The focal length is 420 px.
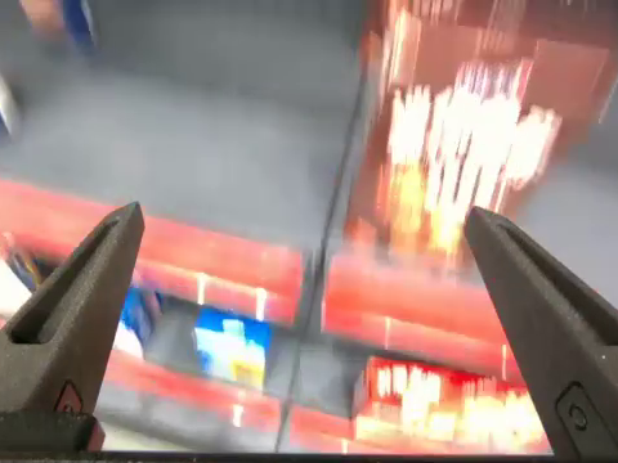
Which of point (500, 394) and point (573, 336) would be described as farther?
point (500, 394)

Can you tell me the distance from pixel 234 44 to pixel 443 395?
472 millimetres

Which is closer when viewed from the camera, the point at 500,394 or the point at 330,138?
the point at 330,138

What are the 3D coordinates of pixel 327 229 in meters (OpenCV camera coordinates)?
(0.013, -0.001, 0.304)

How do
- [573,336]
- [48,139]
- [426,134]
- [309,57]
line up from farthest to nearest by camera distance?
[309,57] → [48,139] → [426,134] → [573,336]

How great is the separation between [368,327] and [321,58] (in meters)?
0.271

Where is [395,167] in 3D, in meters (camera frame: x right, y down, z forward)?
(0.051, -0.038, 0.254)

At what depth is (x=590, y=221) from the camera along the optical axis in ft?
1.073

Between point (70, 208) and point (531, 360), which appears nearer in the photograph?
point (531, 360)

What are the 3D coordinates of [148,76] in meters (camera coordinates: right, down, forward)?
(-0.150, -0.145, 0.384)

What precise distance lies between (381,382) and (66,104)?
46.0 cm

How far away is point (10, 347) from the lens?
0.071 m

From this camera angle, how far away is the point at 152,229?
0.972 feet

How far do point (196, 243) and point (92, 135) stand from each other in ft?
0.440

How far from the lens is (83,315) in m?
0.082

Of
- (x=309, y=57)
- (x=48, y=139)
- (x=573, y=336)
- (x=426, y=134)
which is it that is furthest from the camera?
(x=309, y=57)

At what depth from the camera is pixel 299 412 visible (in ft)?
1.977

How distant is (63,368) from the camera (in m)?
0.073

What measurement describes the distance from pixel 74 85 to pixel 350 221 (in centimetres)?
28.0

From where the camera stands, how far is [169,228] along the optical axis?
0.295 metres

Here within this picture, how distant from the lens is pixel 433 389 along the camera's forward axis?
53.3 centimetres

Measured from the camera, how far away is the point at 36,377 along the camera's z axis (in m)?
0.066

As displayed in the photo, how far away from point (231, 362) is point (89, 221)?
33.9cm
